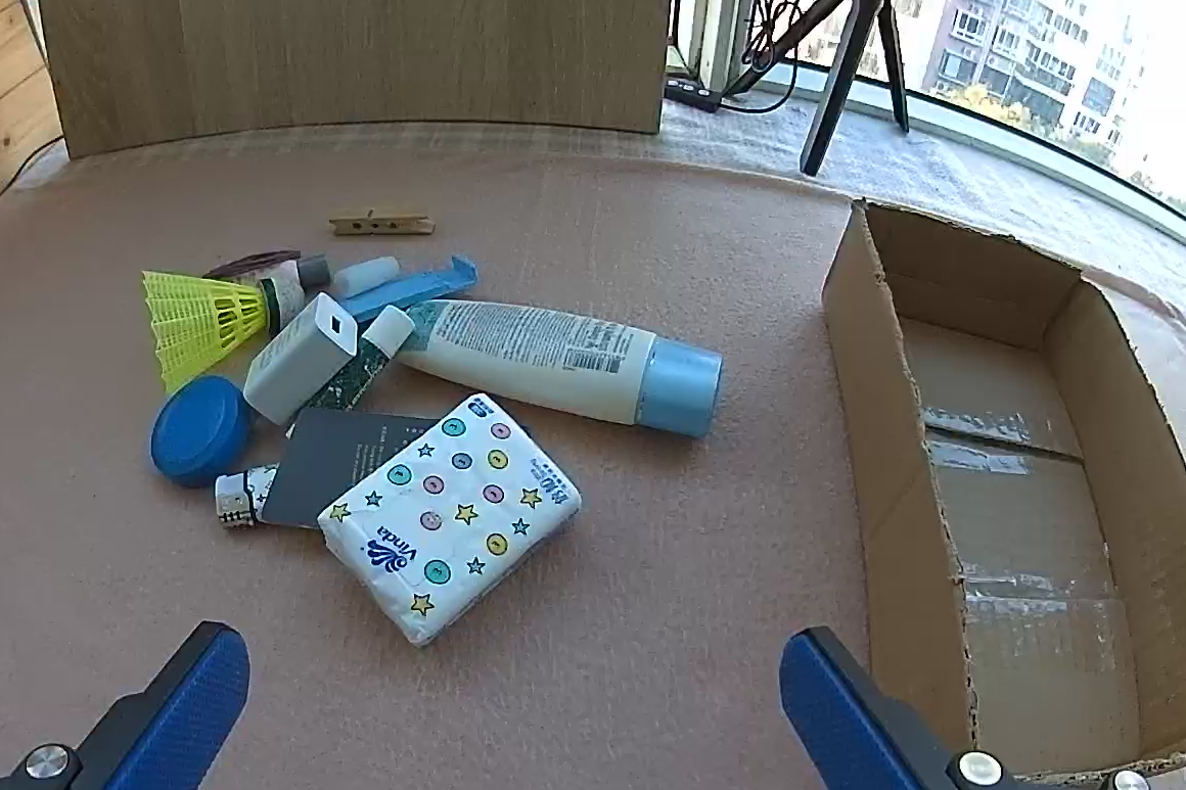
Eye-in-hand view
**Suppose a calibration error shifted a marker from the yellow shuttlecock near (202, 330) to the lotion bottle near (559, 361). In which direction is the shift, left or right?**
Right.

**If I want to set a napkin beside the lotion bottle near (559, 361) on the side away from the blue lid near (199, 431), which side of the lotion bottle near (559, 361) is that in the image, left or right?**
Right.

**Swinging the camera right or left: which one points it more at the blue lid near (199, 431)?**
Left.

**After flipping this image so top swaps with bottom, is the cardboard box near (877, 391) on the right or left?**
Right.

**Turn this picture upside down. Is the yellow shuttlecock near (202, 330) then on the left or right of the tissue pack near (452, 518)?**
Right.

**Which thirds line would the white charger near (306, 356) have to cross the centre of the frame to reach: right or left?**
Right.

